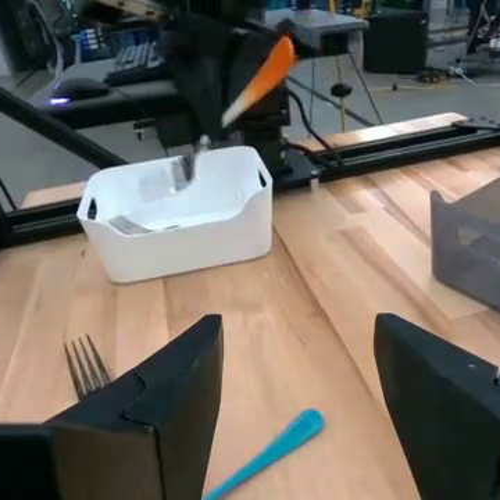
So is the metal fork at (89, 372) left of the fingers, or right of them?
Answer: left
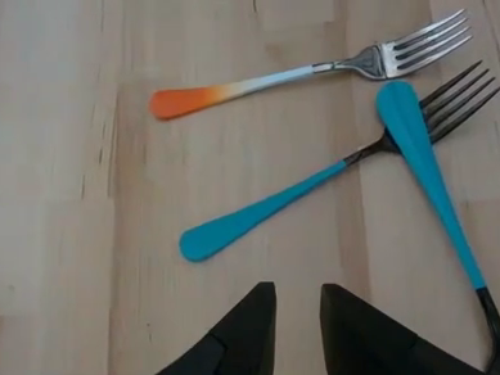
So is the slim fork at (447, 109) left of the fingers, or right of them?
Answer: right
